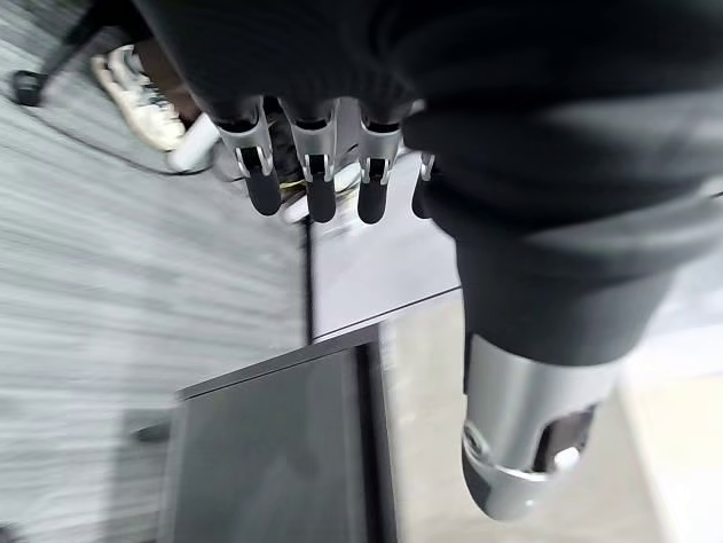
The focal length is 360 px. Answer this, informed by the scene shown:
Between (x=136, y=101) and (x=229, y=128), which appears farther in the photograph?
(x=136, y=101)

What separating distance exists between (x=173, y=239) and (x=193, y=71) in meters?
0.895

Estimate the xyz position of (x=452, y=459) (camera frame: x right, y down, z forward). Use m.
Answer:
(0.068, 0.141, 0.259)

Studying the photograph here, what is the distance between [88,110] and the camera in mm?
832

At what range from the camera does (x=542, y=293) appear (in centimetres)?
6.8

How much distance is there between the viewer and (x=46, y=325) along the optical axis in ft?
2.068

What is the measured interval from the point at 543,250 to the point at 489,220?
1.1cm

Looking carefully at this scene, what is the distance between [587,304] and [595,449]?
20.2 cm

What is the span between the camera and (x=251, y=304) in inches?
37.96

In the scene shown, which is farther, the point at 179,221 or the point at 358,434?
the point at 179,221

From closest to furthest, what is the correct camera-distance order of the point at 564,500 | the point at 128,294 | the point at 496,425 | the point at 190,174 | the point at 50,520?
the point at 496,425, the point at 564,500, the point at 50,520, the point at 128,294, the point at 190,174

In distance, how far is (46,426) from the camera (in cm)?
57.2

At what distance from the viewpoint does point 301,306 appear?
109.5 centimetres

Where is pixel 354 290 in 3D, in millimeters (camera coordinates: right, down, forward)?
(-20, 55, 1006)

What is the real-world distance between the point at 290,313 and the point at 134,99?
634mm

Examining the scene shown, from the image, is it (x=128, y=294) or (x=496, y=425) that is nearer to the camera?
(x=496, y=425)

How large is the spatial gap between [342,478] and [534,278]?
1.036 feet

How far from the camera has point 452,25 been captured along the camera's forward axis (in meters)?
0.050

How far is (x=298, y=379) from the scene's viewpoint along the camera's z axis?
0.391 meters

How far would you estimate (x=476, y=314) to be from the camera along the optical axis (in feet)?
0.272

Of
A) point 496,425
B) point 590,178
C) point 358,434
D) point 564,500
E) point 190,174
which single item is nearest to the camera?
point 590,178

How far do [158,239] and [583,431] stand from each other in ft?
3.051

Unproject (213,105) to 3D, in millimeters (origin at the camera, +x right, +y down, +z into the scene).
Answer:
(-38, -42, 96)
